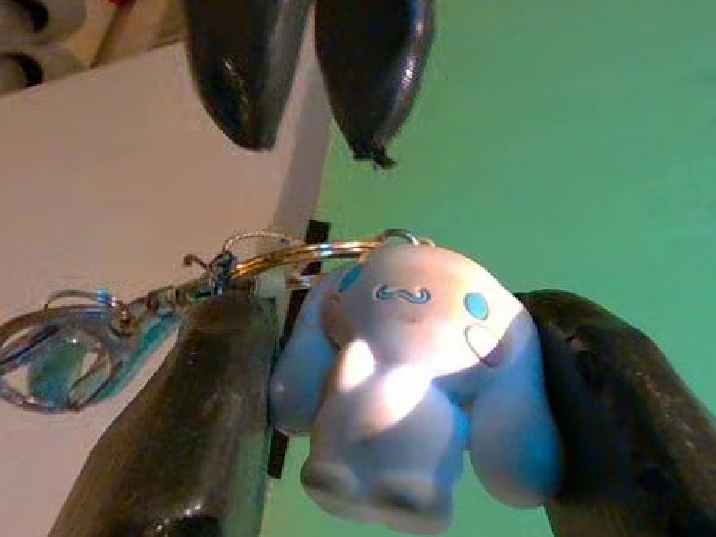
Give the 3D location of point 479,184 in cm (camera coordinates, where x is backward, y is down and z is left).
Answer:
(-40.1, -5.4, -7.7)

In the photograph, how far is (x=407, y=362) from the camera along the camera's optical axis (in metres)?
0.08

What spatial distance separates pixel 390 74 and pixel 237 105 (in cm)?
4.3

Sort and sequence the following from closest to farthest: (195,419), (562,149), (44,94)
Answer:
(195,419), (562,149), (44,94)

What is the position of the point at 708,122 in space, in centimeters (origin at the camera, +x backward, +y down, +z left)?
(-36.5, -8.6, -20.6)

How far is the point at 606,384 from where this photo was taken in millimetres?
73

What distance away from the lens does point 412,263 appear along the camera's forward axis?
0.09 meters

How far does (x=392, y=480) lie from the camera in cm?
7.2

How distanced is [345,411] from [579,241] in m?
0.31

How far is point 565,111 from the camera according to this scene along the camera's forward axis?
40.6 centimetres

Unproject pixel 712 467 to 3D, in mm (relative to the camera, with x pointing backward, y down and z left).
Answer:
(-62, 19, -35)

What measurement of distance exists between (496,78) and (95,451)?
0.42 meters

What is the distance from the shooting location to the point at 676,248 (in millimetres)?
338

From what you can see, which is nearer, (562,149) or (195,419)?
(195,419)

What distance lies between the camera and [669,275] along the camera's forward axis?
1.090 feet

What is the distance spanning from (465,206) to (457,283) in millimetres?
319

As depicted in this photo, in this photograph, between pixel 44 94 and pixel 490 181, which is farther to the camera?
pixel 44 94

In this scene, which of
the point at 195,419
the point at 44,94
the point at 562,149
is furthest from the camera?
the point at 44,94

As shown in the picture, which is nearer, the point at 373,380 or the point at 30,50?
the point at 373,380

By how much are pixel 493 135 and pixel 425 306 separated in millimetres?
357

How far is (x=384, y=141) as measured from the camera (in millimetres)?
133

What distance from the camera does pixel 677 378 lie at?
7.3 centimetres
